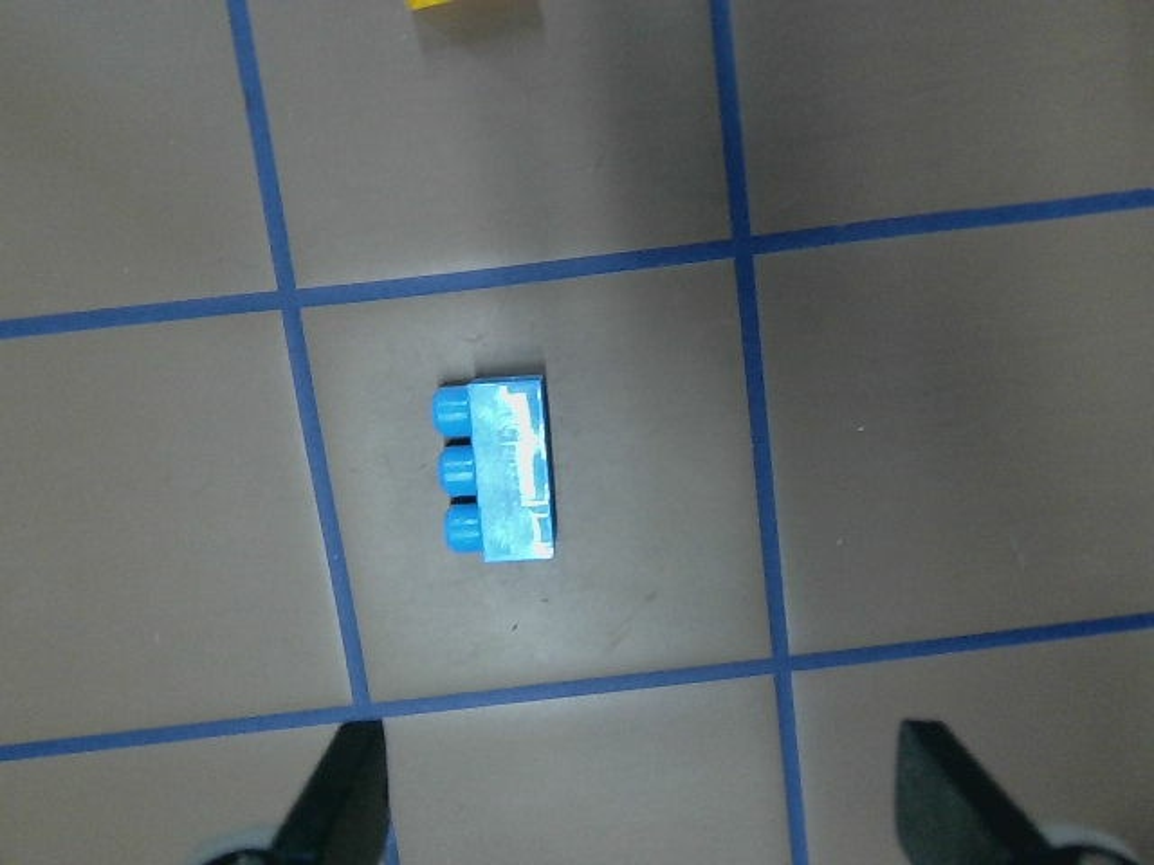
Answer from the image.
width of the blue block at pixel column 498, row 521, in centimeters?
Approximately 5.7 cm.
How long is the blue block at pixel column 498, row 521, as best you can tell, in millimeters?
Approximately 93 mm.
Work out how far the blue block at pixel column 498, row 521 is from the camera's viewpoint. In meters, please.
Approximately 0.429 m.
